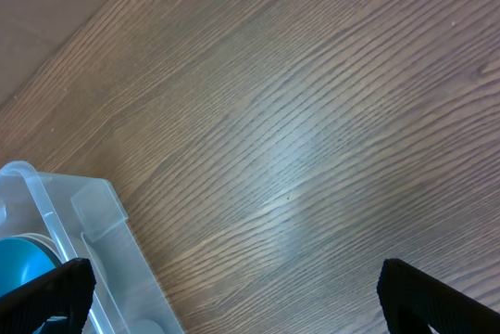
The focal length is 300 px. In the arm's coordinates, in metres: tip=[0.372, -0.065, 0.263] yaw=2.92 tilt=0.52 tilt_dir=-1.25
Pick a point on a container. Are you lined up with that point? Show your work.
Container: at (15, 208)
Spot straight below the gripper: (297, 198)
Offset right in the picture ≈ -0.338 m
Offset up in the picture ≈ -0.018 m
Picture right, in the arm's axes = (cos(yaw), sin(yaw)) = (cos(2.92), sin(2.92)) = (-0.976, 0.220)
Picture up, in the arm's axes = (-sin(yaw), cos(yaw)) = (-0.220, -0.976)
Move = offset right × picture right + offset up × picture up = -0.338 × (-0.976, 0.220) + (-0.018) × (-0.220, -0.976) = (0.334, -0.057) m
Target = tip + move = (0.372, -0.065) + (0.334, -0.057) = (0.706, -0.122) m
Length of the move = √(0.334² + (-0.057)²) = 0.339 m
Lined up (within 0.02 m)? 0.339 ≥ 0.02, so no
